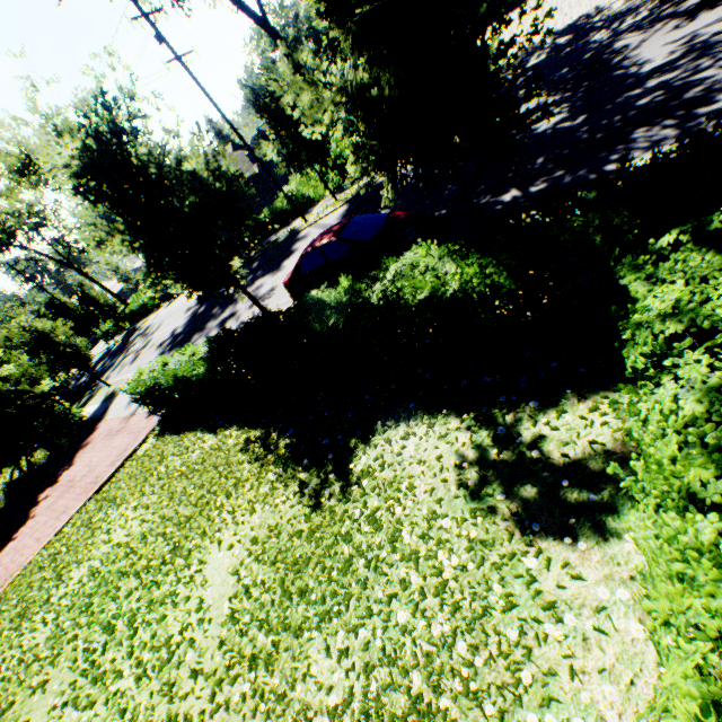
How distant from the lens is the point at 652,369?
2.36 m

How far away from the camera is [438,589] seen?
3.38 m

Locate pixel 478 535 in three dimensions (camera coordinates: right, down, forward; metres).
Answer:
(1.19, 1.75, 3.63)

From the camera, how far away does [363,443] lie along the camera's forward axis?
5.68 meters

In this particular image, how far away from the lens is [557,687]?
2.52 m

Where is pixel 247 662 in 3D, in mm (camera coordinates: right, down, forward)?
(-1256, 3344, 4000)

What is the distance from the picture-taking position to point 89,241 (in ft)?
28.2

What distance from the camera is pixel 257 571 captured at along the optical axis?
483 cm

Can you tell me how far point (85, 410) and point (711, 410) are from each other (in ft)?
100

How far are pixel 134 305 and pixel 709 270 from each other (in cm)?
4797

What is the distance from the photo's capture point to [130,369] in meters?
25.0

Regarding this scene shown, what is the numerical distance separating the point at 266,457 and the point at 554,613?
17.6 feet

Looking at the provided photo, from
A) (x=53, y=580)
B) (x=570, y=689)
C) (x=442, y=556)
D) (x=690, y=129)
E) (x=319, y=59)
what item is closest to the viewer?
(x=570, y=689)

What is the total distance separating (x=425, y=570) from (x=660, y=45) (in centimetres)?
1362

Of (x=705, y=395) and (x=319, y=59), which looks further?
(x=319, y=59)

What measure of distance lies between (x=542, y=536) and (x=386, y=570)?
164 centimetres

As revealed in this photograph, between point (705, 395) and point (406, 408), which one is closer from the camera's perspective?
point (705, 395)

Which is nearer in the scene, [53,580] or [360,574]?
[360,574]

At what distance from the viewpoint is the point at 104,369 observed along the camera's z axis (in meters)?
33.2

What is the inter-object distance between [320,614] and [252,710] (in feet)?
3.33

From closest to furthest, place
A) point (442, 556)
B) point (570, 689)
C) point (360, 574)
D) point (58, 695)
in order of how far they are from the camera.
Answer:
point (570, 689)
point (442, 556)
point (360, 574)
point (58, 695)

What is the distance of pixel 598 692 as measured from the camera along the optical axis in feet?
7.88

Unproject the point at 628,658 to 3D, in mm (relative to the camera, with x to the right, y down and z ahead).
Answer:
(1811, 2009, 2439)
